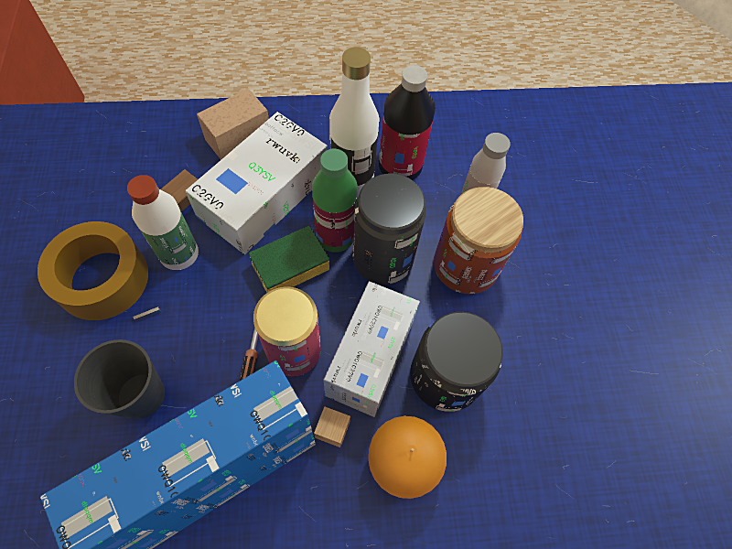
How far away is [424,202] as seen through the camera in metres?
0.607

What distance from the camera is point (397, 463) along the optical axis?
54.9 centimetres

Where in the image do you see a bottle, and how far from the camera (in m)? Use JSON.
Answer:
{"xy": [162, 223], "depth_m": 0.619}

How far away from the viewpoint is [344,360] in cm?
59.3

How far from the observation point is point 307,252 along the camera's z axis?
2.287ft

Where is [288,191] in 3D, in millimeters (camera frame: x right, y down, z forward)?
(-102, -109, 721)

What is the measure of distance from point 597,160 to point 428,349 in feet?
1.497

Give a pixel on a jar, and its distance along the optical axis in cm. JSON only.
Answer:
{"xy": [387, 228], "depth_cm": 59.1}

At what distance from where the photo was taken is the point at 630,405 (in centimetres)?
66.0

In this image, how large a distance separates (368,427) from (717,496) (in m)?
0.403

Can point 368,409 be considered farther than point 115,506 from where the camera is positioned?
Yes

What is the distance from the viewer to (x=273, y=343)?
0.552m

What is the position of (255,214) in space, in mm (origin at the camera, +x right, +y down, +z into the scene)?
(-138, -75, 685)

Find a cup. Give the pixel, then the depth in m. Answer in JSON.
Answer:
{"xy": [119, 381], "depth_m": 0.632}

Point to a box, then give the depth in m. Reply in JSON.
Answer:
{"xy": [370, 349], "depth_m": 0.600}

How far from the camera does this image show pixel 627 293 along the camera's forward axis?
2.384 feet

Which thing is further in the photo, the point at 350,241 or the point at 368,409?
the point at 350,241

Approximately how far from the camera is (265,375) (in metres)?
0.489

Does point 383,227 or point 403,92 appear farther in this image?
point 403,92

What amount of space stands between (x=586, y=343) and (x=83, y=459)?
0.612m

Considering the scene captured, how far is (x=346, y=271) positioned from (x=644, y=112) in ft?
1.813
